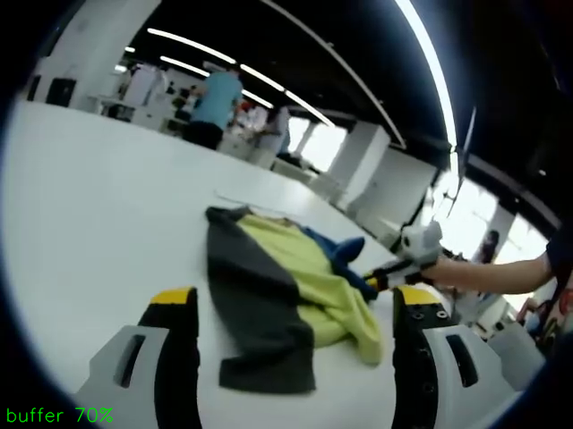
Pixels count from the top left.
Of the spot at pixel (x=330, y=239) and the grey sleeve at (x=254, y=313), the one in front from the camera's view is the grey sleeve at (x=254, y=313).
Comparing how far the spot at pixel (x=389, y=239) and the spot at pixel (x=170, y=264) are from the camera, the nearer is the spot at pixel (x=170, y=264).
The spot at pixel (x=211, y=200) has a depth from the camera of 0.39 m.
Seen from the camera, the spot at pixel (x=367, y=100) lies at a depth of 3.29 m.
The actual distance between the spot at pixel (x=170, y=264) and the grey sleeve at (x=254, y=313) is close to 0.11 m.
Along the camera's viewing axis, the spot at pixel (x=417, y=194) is 3.80 m out.
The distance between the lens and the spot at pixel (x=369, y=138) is 3.98 m.
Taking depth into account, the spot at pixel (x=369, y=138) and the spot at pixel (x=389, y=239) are 2.82 m apart.
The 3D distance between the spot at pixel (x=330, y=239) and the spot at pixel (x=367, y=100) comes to 3.92 m.
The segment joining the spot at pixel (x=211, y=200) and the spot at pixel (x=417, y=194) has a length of 4.62 m.
